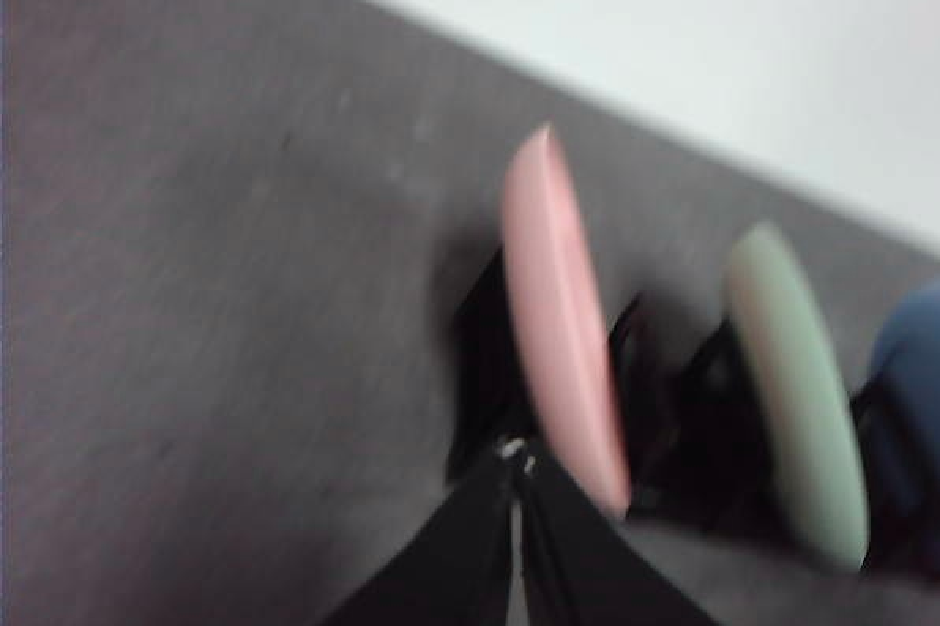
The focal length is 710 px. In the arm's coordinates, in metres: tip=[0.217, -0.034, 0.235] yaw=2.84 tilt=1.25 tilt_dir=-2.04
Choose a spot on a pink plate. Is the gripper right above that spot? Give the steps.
Pink plate: at (560, 322)
Spot straight below the gripper: below the image
Gap right in the image ≈ 0.055 m
Gap up in the image ≈ 0.132 m
Image right, in the arm's axes = (cos(yaw), sin(yaw)) = (cos(2.84), sin(2.84)) = (-0.955, 0.297)
Image up, in the arm's axes = (-sin(yaw), cos(yaw)) = (-0.297, -0.955)
Move = gap right × image right + gap up × image up = 0.055 × (-0.955, 0.297) + 0.132 × (-0.297, -0.955) = (-0.092, -0.110) m
New position = tip + move = (0.217, -0.034) + (-0.092, -0.110) = (0.125, -0.144) m
Distance to move = √((-0.092)² + (-0.110)²) = 0.143 m
Lined up (within 0.02 m)? 0.143 ≥ 0.02, so no
